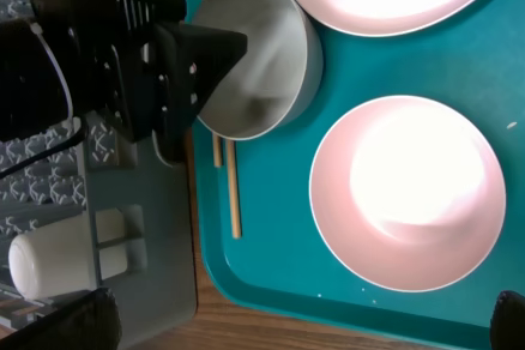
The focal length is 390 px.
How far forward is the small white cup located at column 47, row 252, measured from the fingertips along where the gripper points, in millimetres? 192 millimetres
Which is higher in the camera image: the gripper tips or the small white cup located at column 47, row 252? the small white cup located at column 47, row 252
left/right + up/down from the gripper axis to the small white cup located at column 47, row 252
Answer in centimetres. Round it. left by 22 centimetres; down by 13 centimetres
